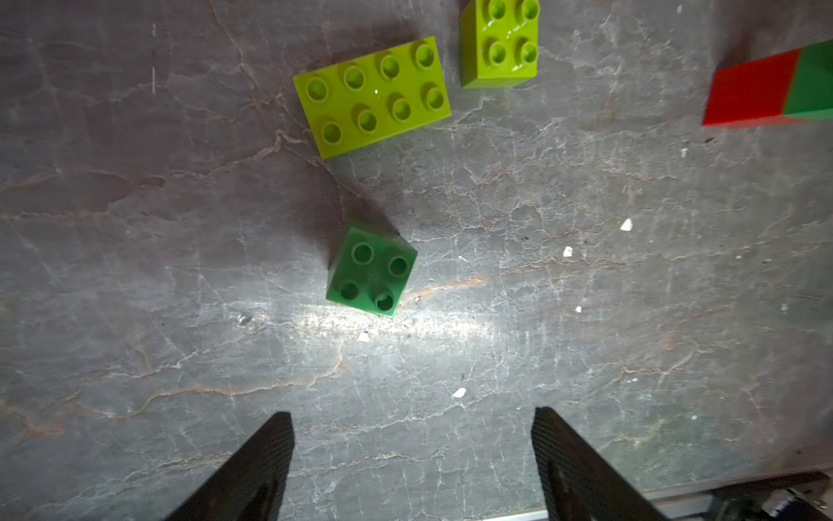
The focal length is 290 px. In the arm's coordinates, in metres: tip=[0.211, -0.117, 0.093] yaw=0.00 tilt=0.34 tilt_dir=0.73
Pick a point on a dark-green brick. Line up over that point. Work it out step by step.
Dark-green brick: pixel (372, 270)
Going straight down, the gripper lands at: (377, 314)
Gap right in the image ≈ -0.007 m
Gap up in the image ≈ 0.037 m
Image right, in the arm's axes = (cos(yaw), sin(yaw)) = (cos(0.00), sin(0.00)) = (1.000, 0.000)
Image up, in the arm's axes = (-sin(yaw), cos(yaw)) = (0.000, 1.000)
Move = gap right · image right + gap up · image up = -0.007 · (1.000, 0.000) + 0.037 · (0.000, 1.000) = (-0.007, 0.037) m
Target = tip + move = (0.211, -0.117) + (-0.007, 0.037) = (0.204, -0.080) m
Distance to move = √((-0.007)² + 0.037²) = 0.038 m
Lined up to begin with (within 0.02 m)? 0.038 ≥ 0.02, so no
